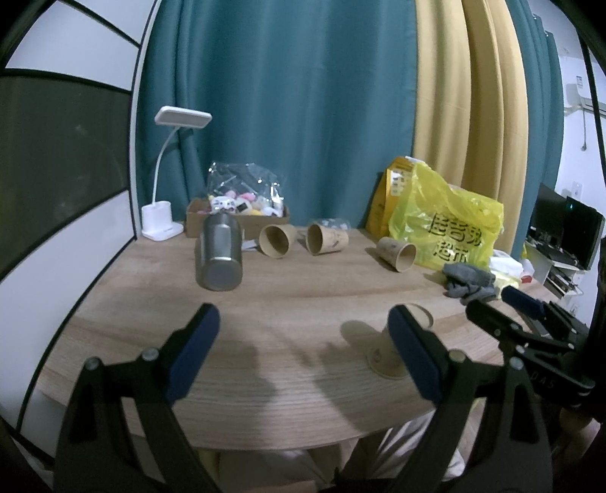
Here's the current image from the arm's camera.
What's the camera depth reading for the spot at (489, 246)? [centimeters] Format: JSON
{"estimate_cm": 43.6}

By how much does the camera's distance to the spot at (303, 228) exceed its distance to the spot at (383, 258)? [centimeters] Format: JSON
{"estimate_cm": 16.0}

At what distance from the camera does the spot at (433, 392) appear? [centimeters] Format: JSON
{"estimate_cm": 6.0}

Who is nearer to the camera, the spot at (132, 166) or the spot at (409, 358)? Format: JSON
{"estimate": "spot at (409, 358)"}

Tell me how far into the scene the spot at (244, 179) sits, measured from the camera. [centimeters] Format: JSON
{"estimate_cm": 55.9}

